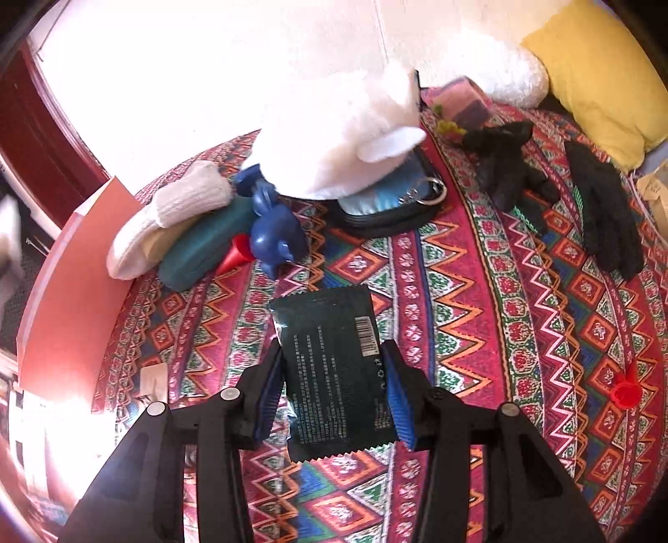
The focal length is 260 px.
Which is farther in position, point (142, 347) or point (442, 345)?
point (142, 347)

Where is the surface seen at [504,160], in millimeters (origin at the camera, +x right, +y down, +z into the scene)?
(163, -109, 183)

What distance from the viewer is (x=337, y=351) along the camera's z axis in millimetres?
111

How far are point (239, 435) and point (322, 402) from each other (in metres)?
0.047

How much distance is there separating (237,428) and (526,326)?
0.633 feet

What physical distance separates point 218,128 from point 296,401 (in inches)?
28.05

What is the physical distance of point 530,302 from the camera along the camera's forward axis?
0.513 feet

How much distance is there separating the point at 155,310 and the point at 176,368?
9.9 centimetres

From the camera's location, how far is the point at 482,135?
183 mm

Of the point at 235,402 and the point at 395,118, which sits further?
the point at 395,118

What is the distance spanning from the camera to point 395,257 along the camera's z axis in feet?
0.700

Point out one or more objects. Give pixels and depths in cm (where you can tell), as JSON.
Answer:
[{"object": "red cone", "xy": [626, 388]}, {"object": "white sock", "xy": [168, 217], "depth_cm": 20.7}, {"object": "white plush", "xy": [342, 138], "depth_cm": 15.3}, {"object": "teal case", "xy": [208, 242], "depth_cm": 24.2}, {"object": "dark green packet", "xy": [335, 367], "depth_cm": 10.8}, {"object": "black pouch", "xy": [393, 209], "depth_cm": 20.6}]

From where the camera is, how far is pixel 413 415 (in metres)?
0.071

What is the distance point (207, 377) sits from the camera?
193mm

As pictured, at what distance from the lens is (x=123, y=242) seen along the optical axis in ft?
0.697

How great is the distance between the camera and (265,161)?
182mm

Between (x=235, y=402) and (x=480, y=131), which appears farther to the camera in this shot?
(x=480, y=131)

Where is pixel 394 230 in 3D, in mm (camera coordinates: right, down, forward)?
(56, -41, 220)
